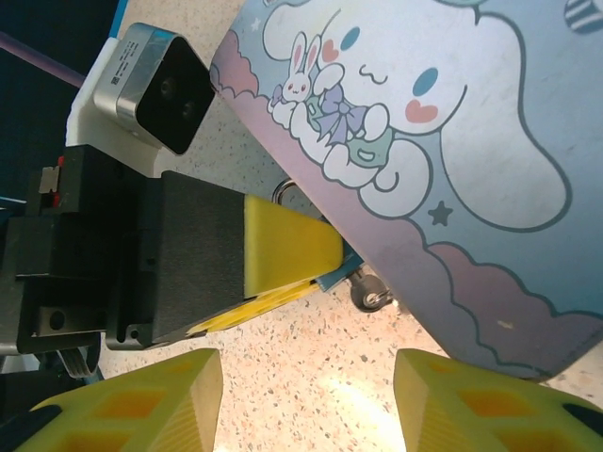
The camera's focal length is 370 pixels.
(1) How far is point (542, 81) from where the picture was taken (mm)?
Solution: 71
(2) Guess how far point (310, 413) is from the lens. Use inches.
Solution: 7.9
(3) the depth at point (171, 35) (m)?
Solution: 0.147
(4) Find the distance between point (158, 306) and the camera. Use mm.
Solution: 122
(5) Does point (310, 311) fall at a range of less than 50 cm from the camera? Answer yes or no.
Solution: yes
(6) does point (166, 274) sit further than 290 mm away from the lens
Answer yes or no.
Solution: no
